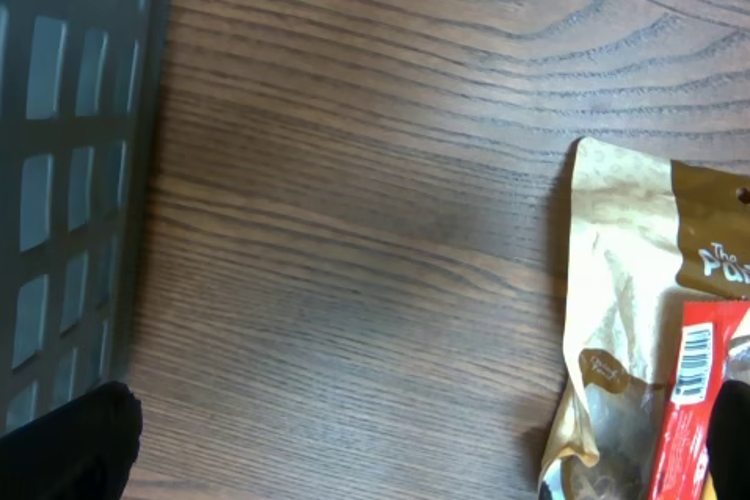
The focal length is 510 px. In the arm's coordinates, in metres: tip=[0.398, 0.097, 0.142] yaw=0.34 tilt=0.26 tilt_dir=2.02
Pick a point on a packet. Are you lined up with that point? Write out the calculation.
Packet: pixel (691, 232)
Going straight down, the gripper lands at: (419, 240)
Error right in the picture ≈ 0.115 m
Error up in the picture ≈ 0.011 m
Picture right, in the arm's axes = (cos(yaw), sin(yaw)) = (cos(0.34), sin(0.34)) = (0.943, 0.333)
Picture up, in the arm's axes = (-sin(yaw), cos(yaw)) = (-0.333, 0.943)
Move = error right × picture right + error up × picture up = 0.115 × (0.943, 0.333) + 0.011 × (-0.333, 0.943) = (0.105, 0.049) m
Target = tip + move = (0.398, 0.097) + (0.105, 0.049) = (0.503, 0.146) m
Distance to move = √(0.105² + 0.049²) = 0.116 m
Lined up (within 0.02 m)? 0.116 ≥ 0.02, so no
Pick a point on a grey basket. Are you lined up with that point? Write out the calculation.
Grey basket: pixel (36, 19)
Going straight down, the gripper lands at: (419, 240)
Error right in the picture ≈ -0.097 m
Error up in the picture ≈ 0.079 m
Picture right, in the arm's axes = (cos(yaw), sin(yaw)) = (cos(0.34), sin(0.34)) = (0.943, 0.333)
Picture up, in the arm's axes = (-sin(yaw), cos(yaw)) = (-0.333, 0.943)
Move = error right × picture right + error up × picture up = -0.097 × (0.943, 0.333) + 0.079 × (-0.333, 0.943) = (-0.118, 0.042) m
Target = tip + move = (0.398, 0.097) + (-0.118, 0.042) = (0.280, 0.139) m
Distance to move = √((-0.118)² + 0.042²) = 0.125 m
Lined up (within 0.02 m)? 0.125 ≥ 0.02, so no
